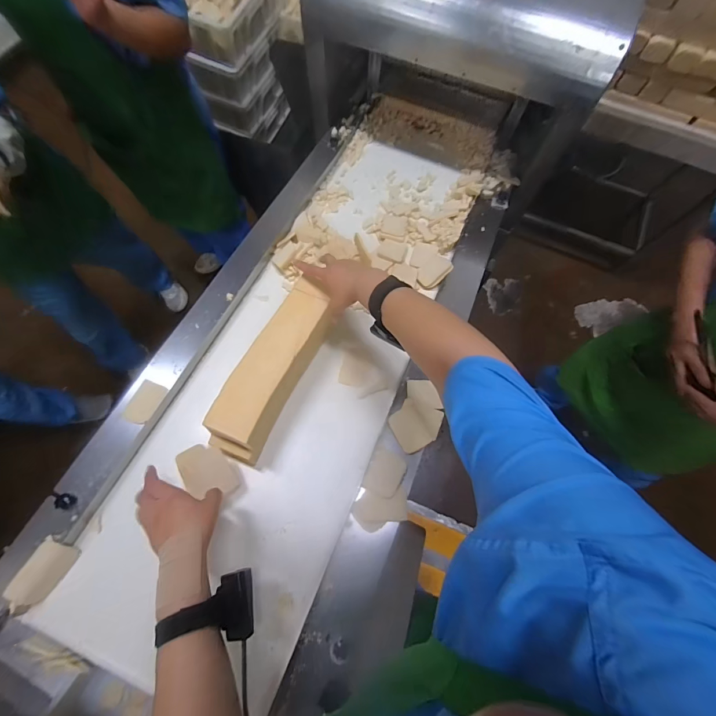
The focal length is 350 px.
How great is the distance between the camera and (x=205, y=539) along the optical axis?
413 mm

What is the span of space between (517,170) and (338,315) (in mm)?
767

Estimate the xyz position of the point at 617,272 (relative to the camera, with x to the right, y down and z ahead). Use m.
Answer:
(1.411, -0.464, 1.882)

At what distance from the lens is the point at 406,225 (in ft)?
2.742

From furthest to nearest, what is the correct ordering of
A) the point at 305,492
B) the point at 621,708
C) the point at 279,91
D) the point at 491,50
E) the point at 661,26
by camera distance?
the point at 279,91, the point at 661,26, the point at 491,50, the point at 305,492, the point at 621,708

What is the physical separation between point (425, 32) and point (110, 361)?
1.487 meters

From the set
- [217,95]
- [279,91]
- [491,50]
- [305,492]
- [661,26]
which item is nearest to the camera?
[305,492]

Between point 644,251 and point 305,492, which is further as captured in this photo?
point 644,251

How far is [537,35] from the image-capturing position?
26.08 inches

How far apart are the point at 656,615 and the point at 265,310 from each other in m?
0.698

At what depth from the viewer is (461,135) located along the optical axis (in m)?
0.994

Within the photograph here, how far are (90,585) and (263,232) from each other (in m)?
0.711

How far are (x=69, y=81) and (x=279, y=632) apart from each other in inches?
51.32

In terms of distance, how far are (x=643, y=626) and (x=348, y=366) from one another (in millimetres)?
554

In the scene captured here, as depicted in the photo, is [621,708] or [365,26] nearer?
[621,708]

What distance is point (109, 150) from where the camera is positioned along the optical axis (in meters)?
1.035

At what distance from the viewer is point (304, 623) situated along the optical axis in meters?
0.504

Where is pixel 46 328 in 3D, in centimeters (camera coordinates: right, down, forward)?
(-124.2, -11.9, 138.2)

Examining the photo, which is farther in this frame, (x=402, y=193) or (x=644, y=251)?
(x=644, y=251)

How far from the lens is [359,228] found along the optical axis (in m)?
0.837

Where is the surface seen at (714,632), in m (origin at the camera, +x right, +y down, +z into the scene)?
(0.153, 0.118, 0.148)

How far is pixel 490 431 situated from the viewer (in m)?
0.286

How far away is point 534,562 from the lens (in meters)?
0.186
